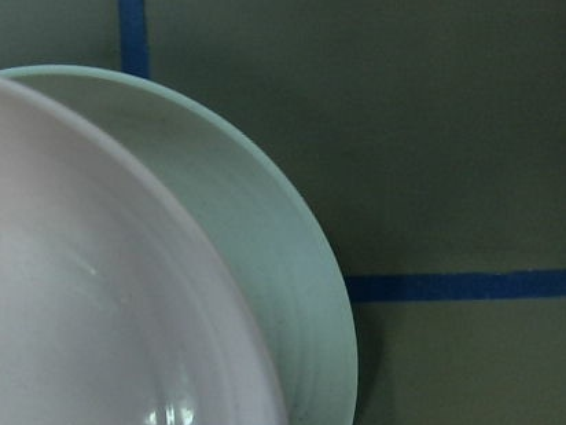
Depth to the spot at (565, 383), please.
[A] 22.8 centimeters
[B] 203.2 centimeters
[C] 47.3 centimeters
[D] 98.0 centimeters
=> A
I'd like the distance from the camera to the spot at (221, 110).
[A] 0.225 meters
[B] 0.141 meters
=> A
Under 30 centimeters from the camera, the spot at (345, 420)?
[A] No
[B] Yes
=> B
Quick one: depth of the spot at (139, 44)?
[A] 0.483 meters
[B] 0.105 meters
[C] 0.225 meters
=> C
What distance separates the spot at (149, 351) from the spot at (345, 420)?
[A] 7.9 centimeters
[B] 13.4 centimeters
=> A
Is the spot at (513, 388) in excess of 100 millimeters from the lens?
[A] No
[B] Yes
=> B
